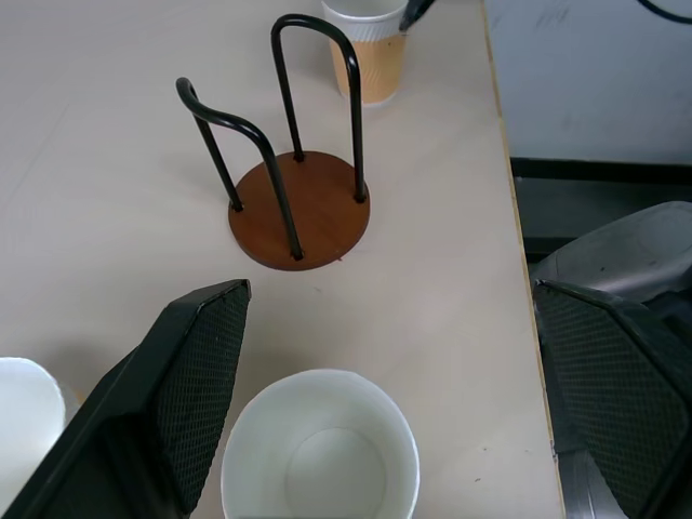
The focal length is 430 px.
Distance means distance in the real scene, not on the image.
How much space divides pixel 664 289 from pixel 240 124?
1.433ft

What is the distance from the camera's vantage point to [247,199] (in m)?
0.32

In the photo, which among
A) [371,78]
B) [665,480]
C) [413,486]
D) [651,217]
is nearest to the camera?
[665,480]

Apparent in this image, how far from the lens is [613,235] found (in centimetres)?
44.8

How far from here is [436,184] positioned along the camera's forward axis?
32.9 centimetres

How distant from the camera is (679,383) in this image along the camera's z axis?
2.39 inches

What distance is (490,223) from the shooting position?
310 millimetres

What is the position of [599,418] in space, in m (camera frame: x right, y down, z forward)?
(0.047, 0.030, 0.078)

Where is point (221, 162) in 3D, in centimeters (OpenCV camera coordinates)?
(-7.9, -6.2, 26.8)

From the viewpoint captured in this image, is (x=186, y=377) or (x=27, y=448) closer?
(x=186, y=377)

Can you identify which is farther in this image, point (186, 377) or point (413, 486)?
point (413, 486)

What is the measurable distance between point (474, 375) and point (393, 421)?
0.11m

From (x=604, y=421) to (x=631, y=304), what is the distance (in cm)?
2.2

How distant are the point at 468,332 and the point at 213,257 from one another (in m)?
0.18

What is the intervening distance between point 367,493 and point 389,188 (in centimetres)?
20.9

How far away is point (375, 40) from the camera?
1.013ft

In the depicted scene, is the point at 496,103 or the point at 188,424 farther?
the point at 496,103

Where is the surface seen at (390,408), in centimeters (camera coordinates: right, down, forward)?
(1.7, 5.7, 16.3)

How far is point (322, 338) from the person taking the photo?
0.27 metres

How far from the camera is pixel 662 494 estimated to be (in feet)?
0.21

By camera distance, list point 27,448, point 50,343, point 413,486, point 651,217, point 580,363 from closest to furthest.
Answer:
1. point 580,363
2. point 413,486
3. point 27,448
4. point 50,343
5. point 651,217

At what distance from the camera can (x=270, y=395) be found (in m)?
0.17

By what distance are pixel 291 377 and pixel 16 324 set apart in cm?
23.7
